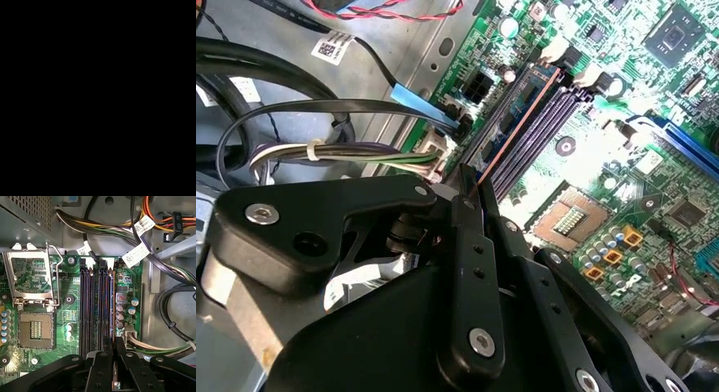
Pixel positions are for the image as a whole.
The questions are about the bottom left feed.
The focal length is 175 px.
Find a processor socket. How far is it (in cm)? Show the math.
Position in the image: (34, 330)
Opposite edges: (19, 330), (53, 331)
Span in the image = √((53 - 19)² + (331 - 330)²) = 34 px
Real span ≈ 3.9 cm
Depth = focal length × real span / span in the image = 175 × 3.9 / 34 = 20.1 cm
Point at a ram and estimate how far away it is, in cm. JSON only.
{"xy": [112, 308], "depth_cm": 19.0}
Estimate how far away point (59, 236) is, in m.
0.193
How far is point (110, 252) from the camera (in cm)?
20.2
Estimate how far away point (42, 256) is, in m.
0.173
